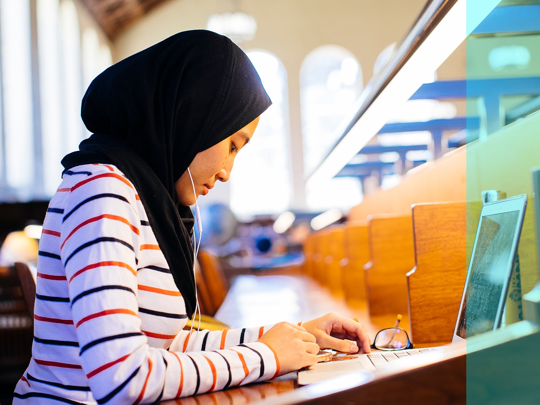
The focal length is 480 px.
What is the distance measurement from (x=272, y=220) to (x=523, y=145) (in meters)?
8.52

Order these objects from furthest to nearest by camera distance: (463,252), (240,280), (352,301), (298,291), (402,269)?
(240,280) > (298,291) > (352,301) > (402,269) > (463,252)

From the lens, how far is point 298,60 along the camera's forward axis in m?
10.8

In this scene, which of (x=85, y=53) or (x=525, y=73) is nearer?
(x=525, y=73)

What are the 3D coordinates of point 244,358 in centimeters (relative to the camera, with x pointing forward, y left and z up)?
(70, 4, -23)

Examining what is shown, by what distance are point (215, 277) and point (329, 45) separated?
928 centimetres

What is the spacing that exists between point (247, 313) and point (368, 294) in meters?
0.61

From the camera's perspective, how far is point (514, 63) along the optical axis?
220cm

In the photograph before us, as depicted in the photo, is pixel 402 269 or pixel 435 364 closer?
pixel 435 364

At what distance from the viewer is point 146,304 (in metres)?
0.74

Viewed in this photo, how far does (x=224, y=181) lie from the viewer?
1010 mm

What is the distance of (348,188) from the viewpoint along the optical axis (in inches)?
413

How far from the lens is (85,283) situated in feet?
2.04

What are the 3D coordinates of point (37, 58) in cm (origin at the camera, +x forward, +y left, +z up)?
(772, 370, 230)

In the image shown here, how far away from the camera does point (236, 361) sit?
0.70 metres

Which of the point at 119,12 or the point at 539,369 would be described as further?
the point at 119,12

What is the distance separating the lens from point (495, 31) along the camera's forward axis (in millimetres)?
1423

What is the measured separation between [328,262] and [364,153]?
0.70 m

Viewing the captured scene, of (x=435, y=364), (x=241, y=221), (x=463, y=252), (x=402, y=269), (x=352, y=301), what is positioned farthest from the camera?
(x=241, y=221)

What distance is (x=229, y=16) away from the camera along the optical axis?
625 centimetres

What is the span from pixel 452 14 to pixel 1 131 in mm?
6968

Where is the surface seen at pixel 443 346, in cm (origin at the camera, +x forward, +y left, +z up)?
(53, -19, -16)

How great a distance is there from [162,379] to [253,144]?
10325 mm
